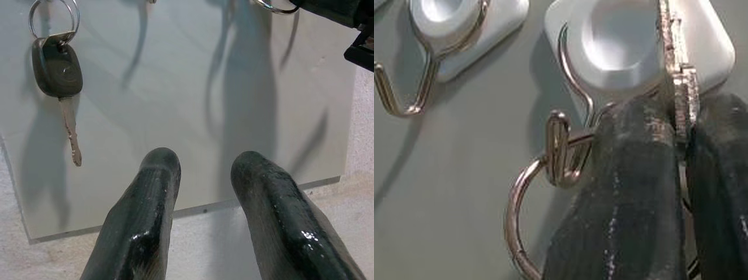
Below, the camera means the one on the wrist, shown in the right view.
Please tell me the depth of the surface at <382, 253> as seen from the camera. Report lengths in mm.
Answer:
173 millimetres
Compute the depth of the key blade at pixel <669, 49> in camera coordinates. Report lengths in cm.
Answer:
11.7 centimetres
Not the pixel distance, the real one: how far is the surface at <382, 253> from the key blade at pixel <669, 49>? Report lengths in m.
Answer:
0.111 metres
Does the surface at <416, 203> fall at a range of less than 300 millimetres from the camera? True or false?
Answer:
true
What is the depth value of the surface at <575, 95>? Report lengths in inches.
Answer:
5.3 inches
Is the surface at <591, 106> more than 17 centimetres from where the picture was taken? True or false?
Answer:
false
